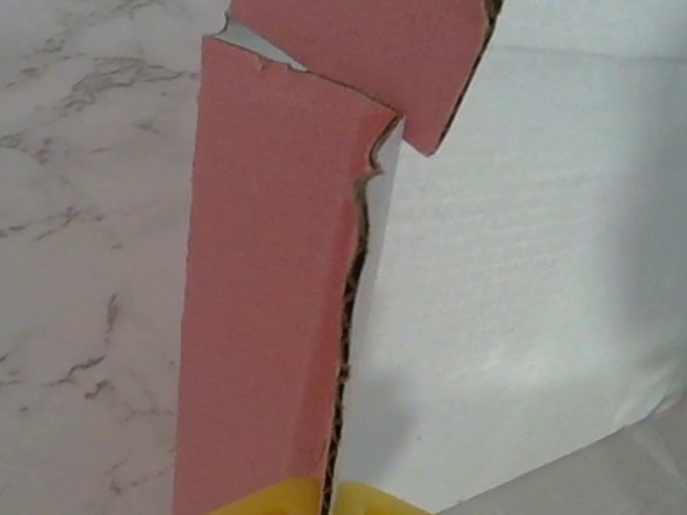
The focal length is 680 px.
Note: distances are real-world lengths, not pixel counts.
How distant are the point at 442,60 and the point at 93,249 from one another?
0.136 metres

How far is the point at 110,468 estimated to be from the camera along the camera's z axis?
0.158 metres

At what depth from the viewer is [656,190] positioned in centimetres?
19.4

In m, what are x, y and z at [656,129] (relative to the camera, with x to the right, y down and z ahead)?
(0.080, -0.033, 0.180)

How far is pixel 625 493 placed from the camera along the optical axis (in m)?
0.241

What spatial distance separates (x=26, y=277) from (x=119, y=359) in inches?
1.24

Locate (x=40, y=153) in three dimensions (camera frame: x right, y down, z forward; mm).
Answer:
(-85, -29, 190)

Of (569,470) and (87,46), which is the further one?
(569,470)

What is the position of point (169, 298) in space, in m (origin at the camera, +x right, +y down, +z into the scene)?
(-0.048, 0.011, 0.188)

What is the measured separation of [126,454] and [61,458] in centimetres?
1.5

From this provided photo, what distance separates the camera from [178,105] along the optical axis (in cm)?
22.3

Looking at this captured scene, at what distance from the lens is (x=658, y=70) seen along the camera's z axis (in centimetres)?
16.9

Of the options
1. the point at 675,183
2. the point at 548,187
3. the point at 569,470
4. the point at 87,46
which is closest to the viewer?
the point at 548,187

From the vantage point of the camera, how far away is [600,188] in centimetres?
17.9

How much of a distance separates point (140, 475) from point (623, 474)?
0.177 metres

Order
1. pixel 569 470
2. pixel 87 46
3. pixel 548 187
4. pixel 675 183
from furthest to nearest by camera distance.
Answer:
pixel 569 470 → pixel 87 46 → pixel 675 183 → pixel 548 187

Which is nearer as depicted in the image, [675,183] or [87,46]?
[675,183]

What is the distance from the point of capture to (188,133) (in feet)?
0.718

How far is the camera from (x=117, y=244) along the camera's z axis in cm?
18.8

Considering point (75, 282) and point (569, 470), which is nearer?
point (75, 282)

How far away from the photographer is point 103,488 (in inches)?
6.11

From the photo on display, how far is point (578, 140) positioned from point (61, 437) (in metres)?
0.142

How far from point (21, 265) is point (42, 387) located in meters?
0.033
